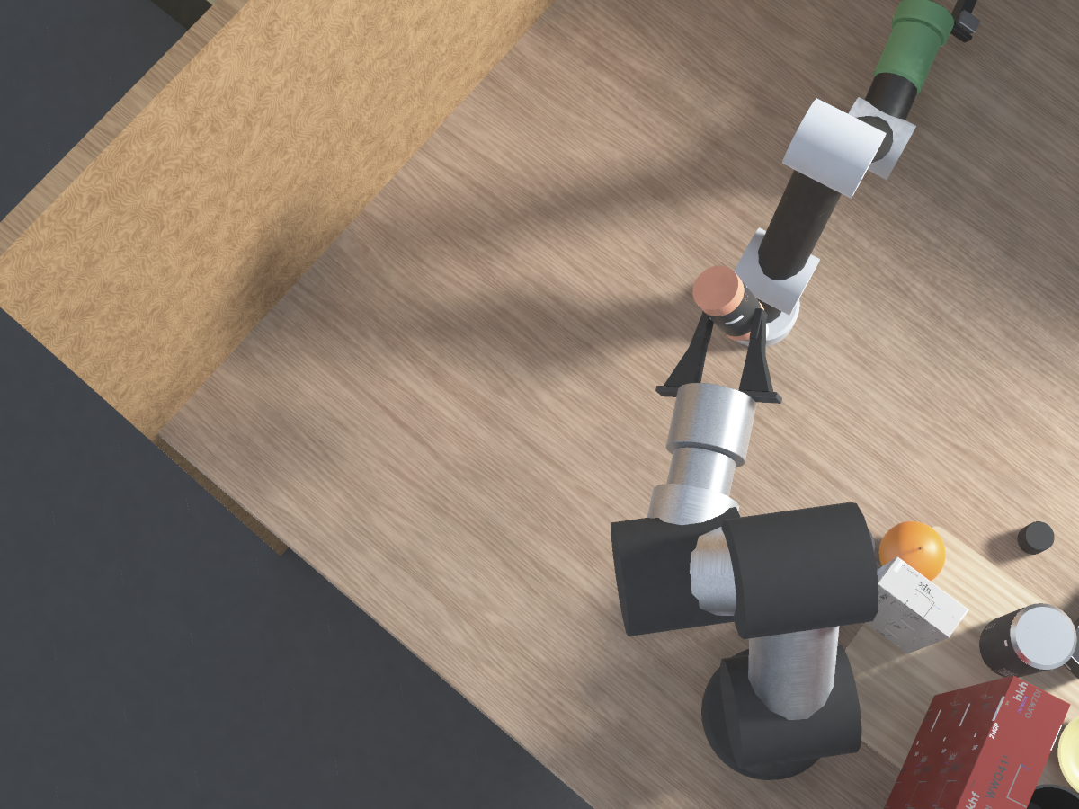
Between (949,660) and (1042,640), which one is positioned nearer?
(1042,640)

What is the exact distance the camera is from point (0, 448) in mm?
2574

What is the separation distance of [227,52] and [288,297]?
1.666 ft

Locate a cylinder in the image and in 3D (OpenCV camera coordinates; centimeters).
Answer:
[1036,537], at (53.4, 14.3, 164.1)

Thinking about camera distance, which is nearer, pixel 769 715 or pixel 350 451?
pixel 769 715

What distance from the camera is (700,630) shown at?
5.401 ft

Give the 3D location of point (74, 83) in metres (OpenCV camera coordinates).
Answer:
(-0.835, -0.577, 2.740)

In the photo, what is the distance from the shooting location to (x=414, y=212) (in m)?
1.77

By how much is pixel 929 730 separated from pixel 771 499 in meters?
0.29

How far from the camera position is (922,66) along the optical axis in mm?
1703

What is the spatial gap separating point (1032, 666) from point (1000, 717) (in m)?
0.20

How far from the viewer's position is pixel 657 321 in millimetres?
1733

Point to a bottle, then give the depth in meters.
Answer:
(726,302), 1.410 meters

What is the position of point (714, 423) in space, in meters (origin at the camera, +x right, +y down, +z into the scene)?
(0.160, 0.018, 1.393)

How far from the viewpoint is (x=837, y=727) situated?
1.42 meters

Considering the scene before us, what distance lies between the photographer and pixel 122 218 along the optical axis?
1.31m

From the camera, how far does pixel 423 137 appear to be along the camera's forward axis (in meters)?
1.77

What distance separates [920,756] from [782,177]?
2.195 ft

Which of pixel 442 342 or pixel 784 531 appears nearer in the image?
pixel 784 531
